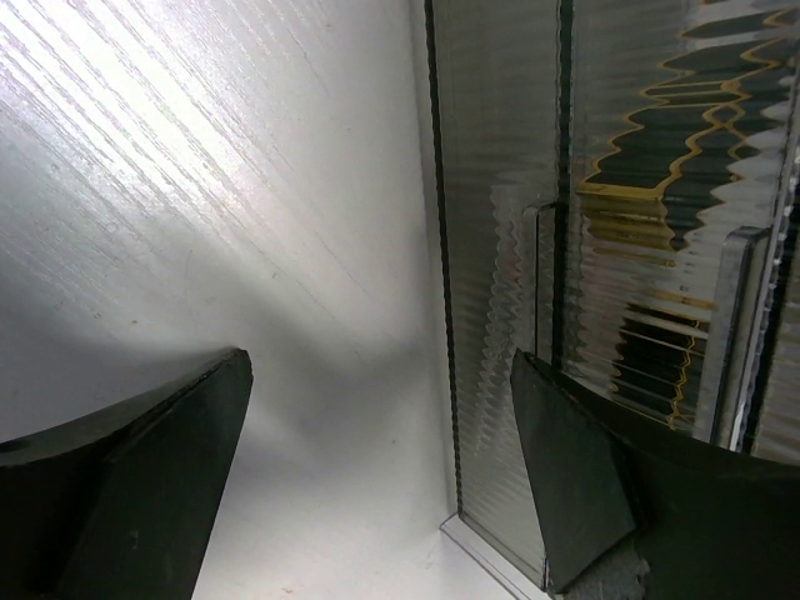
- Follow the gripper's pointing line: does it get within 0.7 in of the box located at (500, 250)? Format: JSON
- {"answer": false}
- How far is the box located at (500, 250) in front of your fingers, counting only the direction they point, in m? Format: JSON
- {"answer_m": 0.03}
